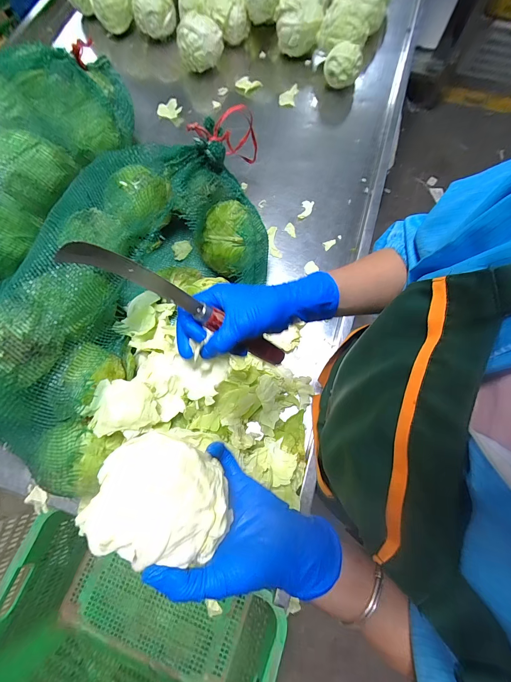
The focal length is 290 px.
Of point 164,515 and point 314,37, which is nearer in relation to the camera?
point 164,515

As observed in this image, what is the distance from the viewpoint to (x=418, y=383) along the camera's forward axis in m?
0.223

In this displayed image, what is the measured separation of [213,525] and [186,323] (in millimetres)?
168

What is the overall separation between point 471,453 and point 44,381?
48.2 cm

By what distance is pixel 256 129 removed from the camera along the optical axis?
0.760 m

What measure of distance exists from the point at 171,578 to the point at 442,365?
23.8 cm

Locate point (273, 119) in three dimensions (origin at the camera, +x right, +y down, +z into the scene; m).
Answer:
(0.051, -0.606, 0.798)

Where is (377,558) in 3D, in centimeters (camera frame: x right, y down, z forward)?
(9.2, 16.4, 22.0)

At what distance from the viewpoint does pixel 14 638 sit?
686 millimetres

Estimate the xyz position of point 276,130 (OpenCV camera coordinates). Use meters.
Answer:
(0.055, -0.555, 0.767)

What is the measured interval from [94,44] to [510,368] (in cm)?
151.6

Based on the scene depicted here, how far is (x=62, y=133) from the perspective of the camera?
0.596 m

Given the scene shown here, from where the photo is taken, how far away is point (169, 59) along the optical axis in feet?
3.060

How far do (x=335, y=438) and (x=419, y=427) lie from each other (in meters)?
0.117

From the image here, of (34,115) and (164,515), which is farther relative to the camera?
(34,115)

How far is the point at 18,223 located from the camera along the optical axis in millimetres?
478

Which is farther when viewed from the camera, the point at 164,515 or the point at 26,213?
the point at 26,213

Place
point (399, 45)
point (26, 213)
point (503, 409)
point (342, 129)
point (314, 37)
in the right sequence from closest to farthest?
point (503, 409)
point (26, 213)
point (342, 129)
point (314, 37)
point (399, 45)

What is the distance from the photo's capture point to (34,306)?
0.393 meters

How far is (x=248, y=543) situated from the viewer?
9.02 inches

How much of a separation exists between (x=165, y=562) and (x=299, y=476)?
31.5 cm

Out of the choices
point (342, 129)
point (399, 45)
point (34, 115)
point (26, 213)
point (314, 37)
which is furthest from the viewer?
point (399, 45)

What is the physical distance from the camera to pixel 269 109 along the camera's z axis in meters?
0.833
